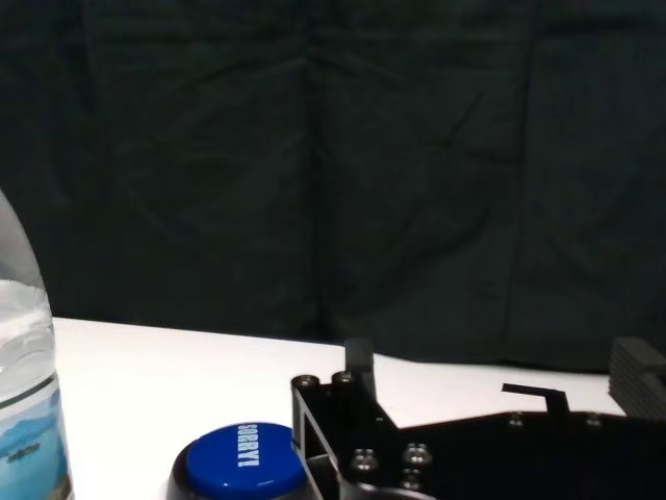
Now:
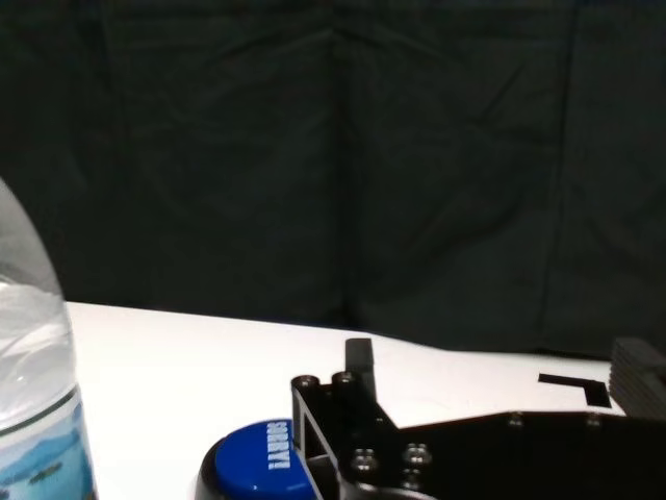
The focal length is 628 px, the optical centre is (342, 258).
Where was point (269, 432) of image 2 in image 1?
[239, 434]
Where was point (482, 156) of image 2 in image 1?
[447, 176]
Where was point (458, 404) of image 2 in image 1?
[424, 411]
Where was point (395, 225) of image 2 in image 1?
[367, 241]
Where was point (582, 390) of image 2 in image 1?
[543, 398]
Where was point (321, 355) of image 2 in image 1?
[294, 367]
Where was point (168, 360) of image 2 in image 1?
[144, 372]
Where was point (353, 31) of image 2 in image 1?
[326, 58]
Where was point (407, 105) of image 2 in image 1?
[377, 127]
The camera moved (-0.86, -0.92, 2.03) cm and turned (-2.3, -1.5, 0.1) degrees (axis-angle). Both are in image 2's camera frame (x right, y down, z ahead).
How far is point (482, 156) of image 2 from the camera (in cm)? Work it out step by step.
In image 1: (447, 176)
Lens distortion: small
With the camera's turn undone = (447, 176) rotated by (2.3, 1.5, -0.1) degrees = (465, 150)
Shift in x = 465 - 482 = -17 px
Pixels from centre = 465 - 342 = 123 px
Depth = (focal length * move right - pixels from centre * move ahead) / shift = (628 * (-0.86) - 123 * 2.03) / (-17) = (-540.08 - 249.69) / (-17) = -789.77 / (-17) = 46.5 cm
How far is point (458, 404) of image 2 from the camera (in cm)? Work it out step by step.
In image 1: (424, 411)
Lens distortion: small
With the camera's turn undone = (424, 411) rotated by (2.3, 1.5, -0.1) degrees = (440, 385)
Shift in y = 385 - 404 = -19 px
Pixels from centre = 385 - 258 = 127 px
Depth = (focal length * move down - pixels from centre * move ahead) / shift = (628 * (-0.92) - 127 * 2.03) / (-19) = (-577.76 - 257.81) / (-19) = -835.57 / (-19) = 44.0 cm
